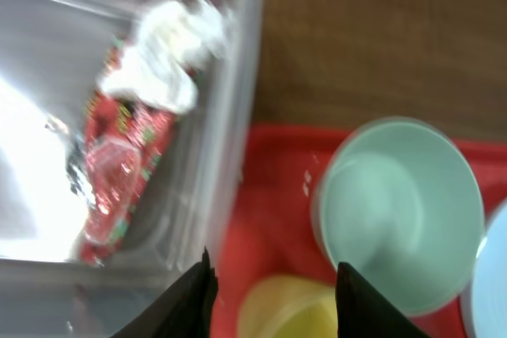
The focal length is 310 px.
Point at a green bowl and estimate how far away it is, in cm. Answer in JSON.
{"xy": [397, 212], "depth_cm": 24.3}
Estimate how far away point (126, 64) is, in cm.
17.5
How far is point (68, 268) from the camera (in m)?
0.18
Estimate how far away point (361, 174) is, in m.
0.24
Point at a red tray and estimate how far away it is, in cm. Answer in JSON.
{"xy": [269, 248], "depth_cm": 21.3}
